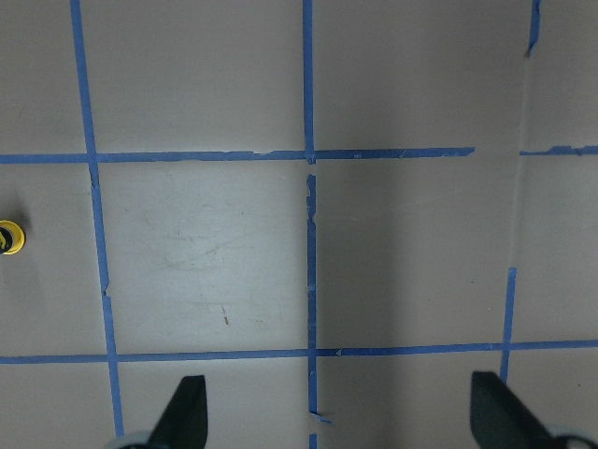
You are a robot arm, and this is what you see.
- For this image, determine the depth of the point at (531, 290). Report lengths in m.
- around 0.525 metres
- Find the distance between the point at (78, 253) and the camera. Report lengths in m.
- around 0.496 metres
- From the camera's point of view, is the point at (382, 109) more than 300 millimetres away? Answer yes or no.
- yes
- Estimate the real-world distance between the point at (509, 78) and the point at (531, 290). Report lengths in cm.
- around 25.0 centimetres
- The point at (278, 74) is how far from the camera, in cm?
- around 46.6 centimetres
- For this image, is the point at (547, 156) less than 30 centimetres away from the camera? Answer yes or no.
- no
